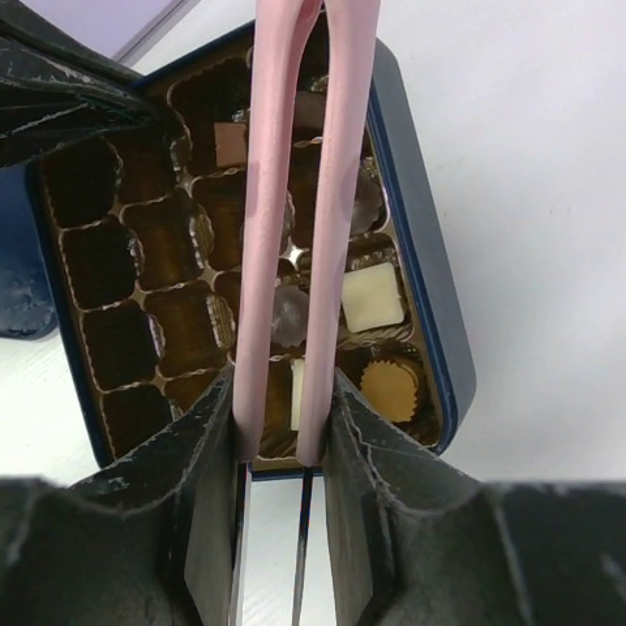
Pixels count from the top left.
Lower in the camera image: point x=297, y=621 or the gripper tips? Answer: Point x=297, y=621.
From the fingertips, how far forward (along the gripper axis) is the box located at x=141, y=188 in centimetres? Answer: Approximately 13.4 centimeters.
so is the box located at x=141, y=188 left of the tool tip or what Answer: yes
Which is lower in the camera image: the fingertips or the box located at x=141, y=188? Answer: The fingertips.
